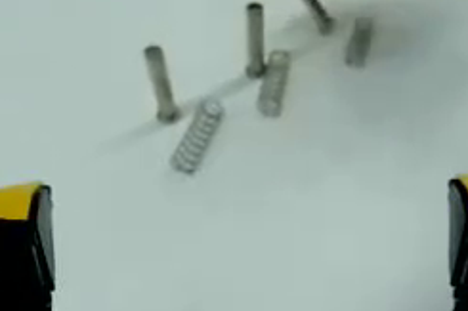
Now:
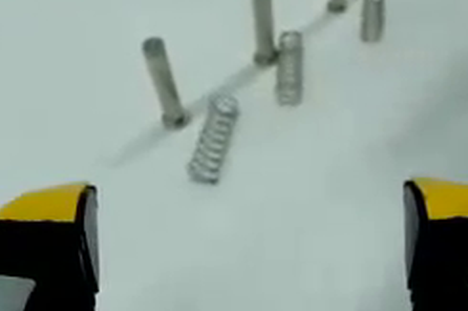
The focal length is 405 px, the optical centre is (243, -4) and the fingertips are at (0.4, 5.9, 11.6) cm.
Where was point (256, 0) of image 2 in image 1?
[250, 21]
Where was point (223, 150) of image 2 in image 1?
[204, 148]
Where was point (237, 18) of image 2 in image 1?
[235, 32]
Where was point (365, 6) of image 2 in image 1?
[353, 33]
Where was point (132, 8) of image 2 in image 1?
[143, 13]
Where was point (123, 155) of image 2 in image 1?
[118, 141]
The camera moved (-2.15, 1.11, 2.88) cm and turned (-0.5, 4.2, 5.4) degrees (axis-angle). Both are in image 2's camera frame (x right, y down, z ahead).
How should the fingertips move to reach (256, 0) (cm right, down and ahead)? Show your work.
In image 1: (250, 21)
Lens distortion: small
Without the rotation = (250, 21) rotated by (0.5, -4.2, -5.4) degrees = (222, 18)
Shift in x = 222 - 256 = -34 px
Pixels from centre = 222 - 243 = -21 px
Depth = (focal length * move right - pixels from centre * move ahead) / shift = (405 * (-2.15) - (-21) * 2.88) / (-34) = (-870.75 - (-60.48)) / (-34) = -810.27 / (-34) = 23.8 cm
Right of the camera = (x - centre x) * depth / focal length = (256 - 243) * 23.8 / 405 = 0.8 cm
Down from the camera = (y - centre y) * depth / focal length = (0 - (-4)) * 23.8 / 405 = 0.2 cm
Offset = (right, down, depth) - fingertips = (0.8, 0.2, 23.8) - (0.4, 5.9, 11.6) = (0.4, -5.7, 12.2) cm
If I closed now, would that point be between the fingertips? no
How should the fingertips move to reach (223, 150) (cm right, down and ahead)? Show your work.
In image 1: (204, 148)
Lens distortion: small
Without the rotation = (204, 148) rotated by (0.5, -4.2, -5.4) degrees = (188, 150)
Shift in x = 188 - 223 = -35 px
Pixels from centre = 188 - 243 = -55 px
Depth = (focal length * move right - pixels from centre * move ahead) / shift = (405 * (-2.15) - (-55) * 2.88) / (-35) = (-870.75 - (-158.4)) / (-35) = -712.35 / (-35) = 20.4 cm
Right of the camera ~ -1.1 cm
Down from the camera ~ 8.2 cm
Offset = (right, down, depth) - fingertips = (-1.1, 8.2, 20.4) - (0.4, 5.9, 11.6) = (-1.5, 2.3, 8.8) cm
If I closed now, would that point be between the fingertips? no
